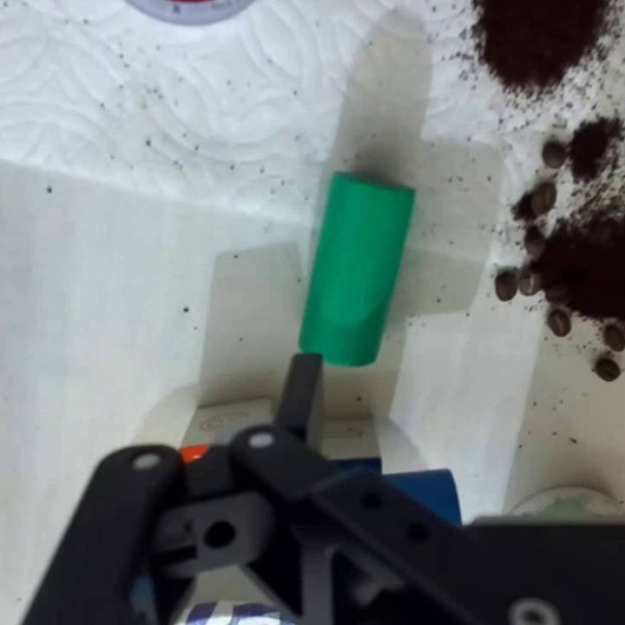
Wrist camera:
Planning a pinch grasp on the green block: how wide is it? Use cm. 2.7 cm
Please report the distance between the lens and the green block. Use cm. 19.9 cm
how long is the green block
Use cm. 6.0 cm
